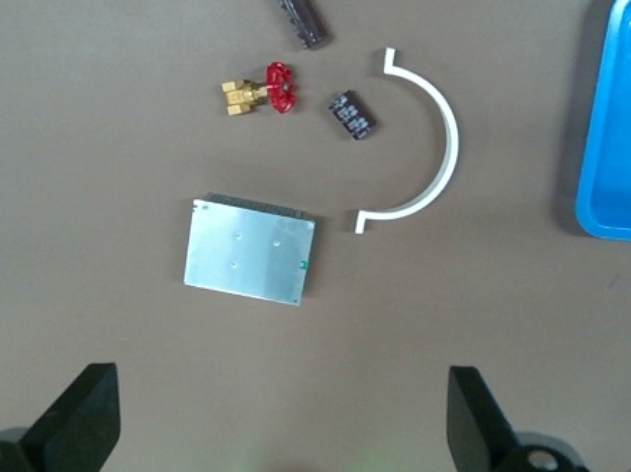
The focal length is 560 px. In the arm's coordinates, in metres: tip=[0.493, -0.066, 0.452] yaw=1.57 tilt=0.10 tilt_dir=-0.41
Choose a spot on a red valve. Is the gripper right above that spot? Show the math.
Red valve: pixel (279, 78)
Spot straight below the gripper: (325, 165)
Error right in the image ≈ -0.044 m
Error up in the image ≈ 0.094 m
Image right, in the arm's axes = (cos(yaw), sin(yaw)) = (cos(1.57), sin(1.57)) = (0.001, 1.000)
Image up, in the arm's axes = (-sin(yaw), cos(yaw)) = (-1.000, 0.001)
Move = error right × image right + error up × image up = -0.044 × (0.001, 1.000) + 0.094 × (-1.000, 0.001) = (-0.094, -0.044) m
Goal = tip + move = (0.493, -0.066) + (-0.094, -0.044) = (0.399, -0.110) m
Length of the move = √((-0.094)² + (-0.044)²) = 0.104 m
Lined up (within 0.02 m)? 0.104 ≥ 0.02, so no
